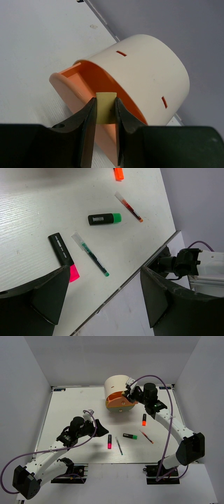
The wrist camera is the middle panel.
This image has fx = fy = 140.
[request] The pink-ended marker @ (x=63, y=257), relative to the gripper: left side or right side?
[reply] left
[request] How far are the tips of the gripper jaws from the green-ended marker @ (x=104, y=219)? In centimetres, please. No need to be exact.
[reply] 23
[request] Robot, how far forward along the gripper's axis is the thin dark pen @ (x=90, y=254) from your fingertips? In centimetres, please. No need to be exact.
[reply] 13
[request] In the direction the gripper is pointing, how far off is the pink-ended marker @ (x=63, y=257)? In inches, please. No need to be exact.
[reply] 3
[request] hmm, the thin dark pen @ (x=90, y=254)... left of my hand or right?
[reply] left
